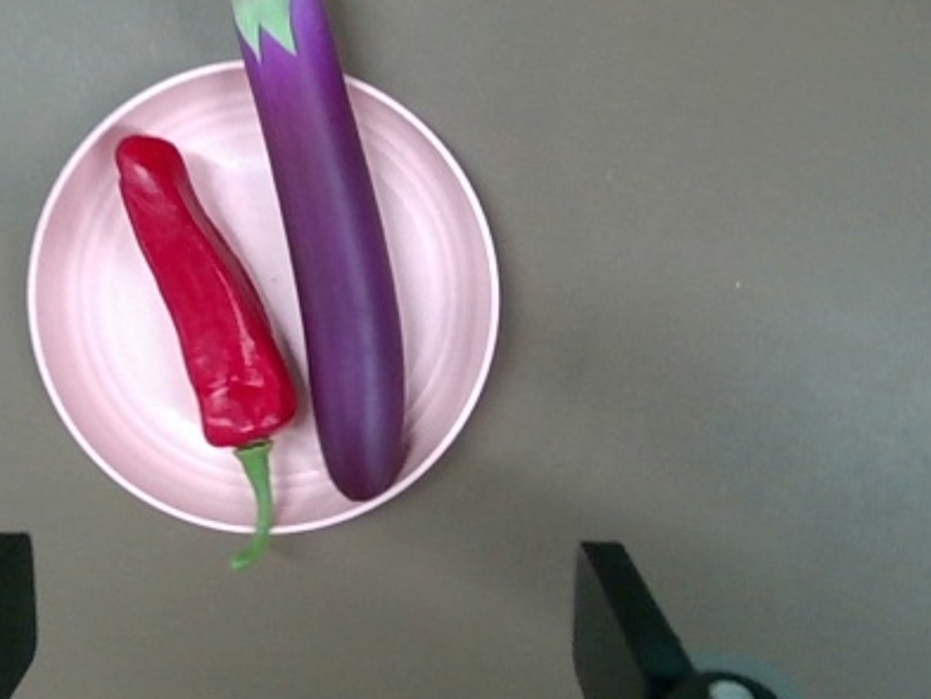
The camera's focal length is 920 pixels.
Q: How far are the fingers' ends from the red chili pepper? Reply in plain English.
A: Around 218 millimeters to the red chili pepper.
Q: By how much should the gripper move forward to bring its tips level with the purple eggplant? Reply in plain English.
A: 196 millimeters more.
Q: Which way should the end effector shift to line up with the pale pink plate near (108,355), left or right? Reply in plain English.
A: Left, I think.
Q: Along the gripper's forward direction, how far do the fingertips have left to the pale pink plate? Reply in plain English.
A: 243 millimeters.
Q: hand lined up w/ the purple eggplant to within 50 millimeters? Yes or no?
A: Yes.
